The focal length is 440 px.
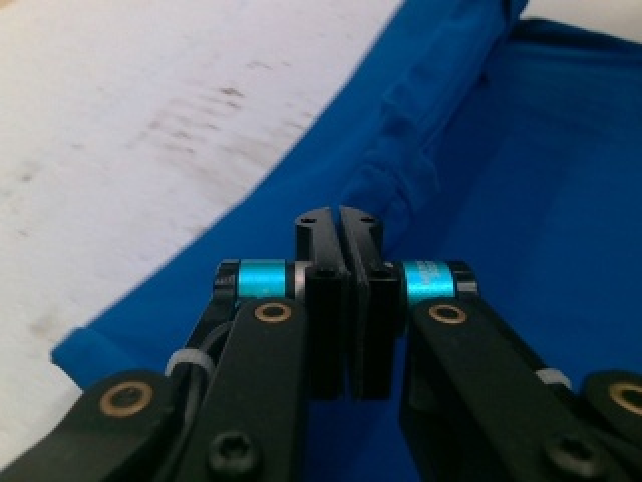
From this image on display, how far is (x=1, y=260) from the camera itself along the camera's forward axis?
196mm

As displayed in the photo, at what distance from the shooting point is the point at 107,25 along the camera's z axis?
334mm

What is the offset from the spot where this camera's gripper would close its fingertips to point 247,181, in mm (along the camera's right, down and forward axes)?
(-41, -32, 109)

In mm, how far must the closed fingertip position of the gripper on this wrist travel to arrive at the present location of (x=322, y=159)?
119

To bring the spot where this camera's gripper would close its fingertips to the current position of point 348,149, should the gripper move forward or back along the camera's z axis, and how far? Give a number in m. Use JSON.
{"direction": "forward", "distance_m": 0.110}

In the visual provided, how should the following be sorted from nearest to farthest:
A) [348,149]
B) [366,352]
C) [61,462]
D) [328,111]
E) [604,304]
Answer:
[61,462]
[366,352]
[604,304]
[348,149]
[328,111]

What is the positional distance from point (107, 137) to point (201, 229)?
10.0 centimetres

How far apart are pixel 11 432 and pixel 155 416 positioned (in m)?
0.139

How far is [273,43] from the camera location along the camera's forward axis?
11.96 inches

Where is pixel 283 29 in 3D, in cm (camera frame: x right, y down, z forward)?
(-2.7, -15.5, 31.6)

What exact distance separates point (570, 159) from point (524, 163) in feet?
0.074

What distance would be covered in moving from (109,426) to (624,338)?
176 millimetres

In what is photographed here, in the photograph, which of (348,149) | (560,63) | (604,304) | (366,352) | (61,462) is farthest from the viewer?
(560,63)

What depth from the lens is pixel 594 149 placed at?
8.80 inches

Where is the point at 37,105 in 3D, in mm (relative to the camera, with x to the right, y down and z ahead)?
(-185, -88, 272)

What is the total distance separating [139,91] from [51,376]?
0.189 metres

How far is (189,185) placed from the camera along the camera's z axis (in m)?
0.221

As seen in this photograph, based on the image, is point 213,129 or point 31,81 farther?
point 31,81

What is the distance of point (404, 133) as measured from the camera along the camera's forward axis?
166mm

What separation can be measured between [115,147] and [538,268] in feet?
0.738

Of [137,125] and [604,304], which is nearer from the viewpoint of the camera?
[604,304]

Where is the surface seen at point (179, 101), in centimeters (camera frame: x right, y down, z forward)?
(-8.8, -8.7, 26.7)

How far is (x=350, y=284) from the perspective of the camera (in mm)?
89

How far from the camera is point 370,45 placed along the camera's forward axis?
295mm

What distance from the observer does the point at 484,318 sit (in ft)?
0.246

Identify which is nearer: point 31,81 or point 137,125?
point 137,125

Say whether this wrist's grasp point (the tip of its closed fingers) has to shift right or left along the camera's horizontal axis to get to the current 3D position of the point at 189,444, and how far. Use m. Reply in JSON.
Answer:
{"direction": "left", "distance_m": 0.019}
